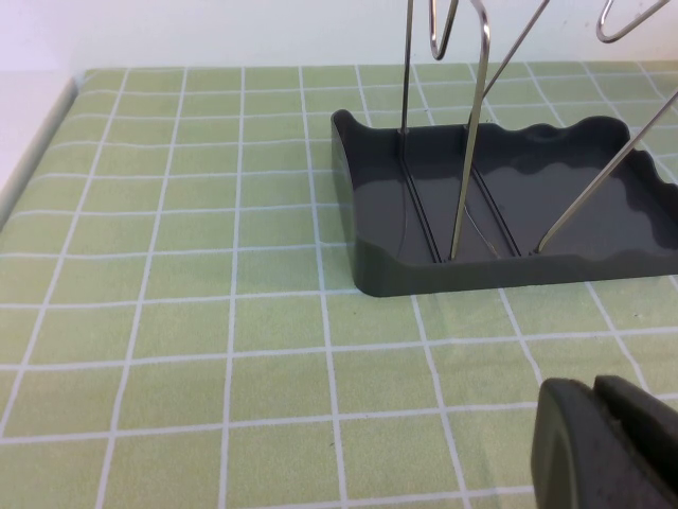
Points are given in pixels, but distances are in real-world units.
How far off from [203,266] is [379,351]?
0.399ft

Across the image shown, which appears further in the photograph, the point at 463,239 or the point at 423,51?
the point at 423,51

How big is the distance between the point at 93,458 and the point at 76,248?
0.154 metres

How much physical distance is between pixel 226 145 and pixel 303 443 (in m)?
0.272

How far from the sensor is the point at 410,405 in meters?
0.305

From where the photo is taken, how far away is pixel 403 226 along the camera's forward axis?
1.356 feet

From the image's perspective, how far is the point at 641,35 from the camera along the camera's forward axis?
1.964 feet

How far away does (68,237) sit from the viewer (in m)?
0.402

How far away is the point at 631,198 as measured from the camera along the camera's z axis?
1.440 feet

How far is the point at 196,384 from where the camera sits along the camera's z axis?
314mm

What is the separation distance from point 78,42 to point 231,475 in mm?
454

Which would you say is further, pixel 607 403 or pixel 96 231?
pixel 96 231

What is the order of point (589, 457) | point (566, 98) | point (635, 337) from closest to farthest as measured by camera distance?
point (589, 457) → point (635, 337) → point (566, 98)

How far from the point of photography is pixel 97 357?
1.072 feet

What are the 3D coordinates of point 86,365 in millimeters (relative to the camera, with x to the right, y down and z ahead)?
(-125, 51, 323)

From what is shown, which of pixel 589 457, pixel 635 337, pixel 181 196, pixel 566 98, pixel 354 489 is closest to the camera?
pixel 589 457

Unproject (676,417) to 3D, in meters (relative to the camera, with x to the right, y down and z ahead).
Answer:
(0.050, 0.022, 0.094)

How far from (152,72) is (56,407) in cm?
37.4

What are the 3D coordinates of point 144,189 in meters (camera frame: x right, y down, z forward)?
(-0.131, -0.051, 0.443)

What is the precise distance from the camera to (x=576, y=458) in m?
0.083

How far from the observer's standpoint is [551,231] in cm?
36.2

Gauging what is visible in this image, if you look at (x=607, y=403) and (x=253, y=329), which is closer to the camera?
(x=607, y=403)

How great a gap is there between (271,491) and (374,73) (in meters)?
0.419
